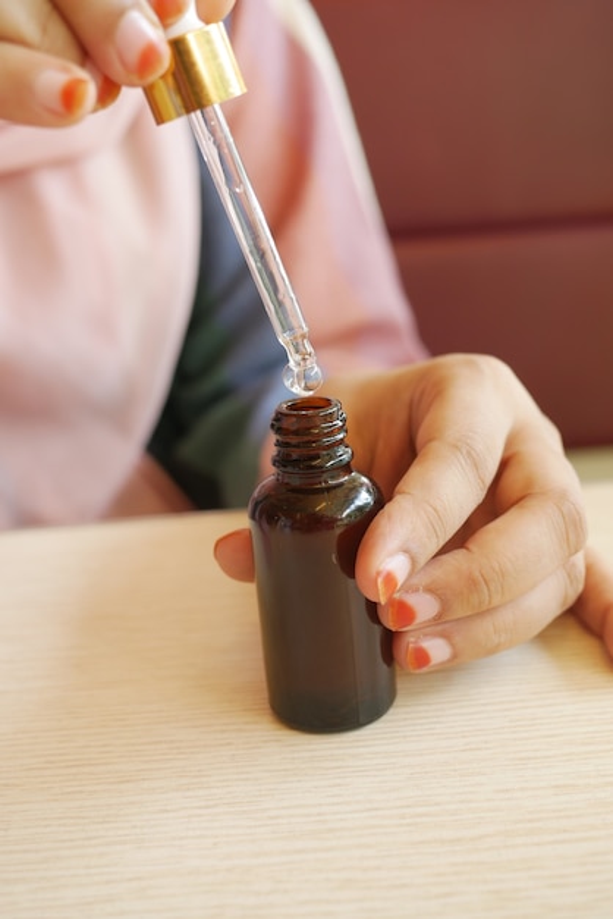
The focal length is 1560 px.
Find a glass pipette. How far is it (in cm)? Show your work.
Position in the image: (230, 178)
Endpoints: (178, 25), (310, 392)
Size in pixels = sqrt((310 - 178)^2 + (392 - 25)^2) = 390 px
True size ≈ 8.8 cm
Depth = focal length * true size / size in pixels = 1560 * 8.8 / 390 = 35.2 cm
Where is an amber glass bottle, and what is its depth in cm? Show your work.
Position in the image: (317, 576)
Endpoints: (302, 400), (332, 728)
Size in pixels = sqrt((332 - 302)^2 + (728 - 400)^2) = 329 px
True size ≈ 7.7 cm
Depth = focal length * true size / size in pixels = 1560 * 7.7 / 329 = 36.5 cm
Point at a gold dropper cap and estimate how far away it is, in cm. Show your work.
Position in the image: (195, 74)
Endpoints: (154, 118), (229, 40)
Size in pixels = sqrt((229 - 154)^2 + (118 - 40)^2) = 108 px
True size ≈ 2.3 cm
Depth = focal length * true size / size in pixels = 1560 * 2.3 / 108 = 33.2 cm
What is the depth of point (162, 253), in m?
0.54
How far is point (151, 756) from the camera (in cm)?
37.0
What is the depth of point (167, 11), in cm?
31.9
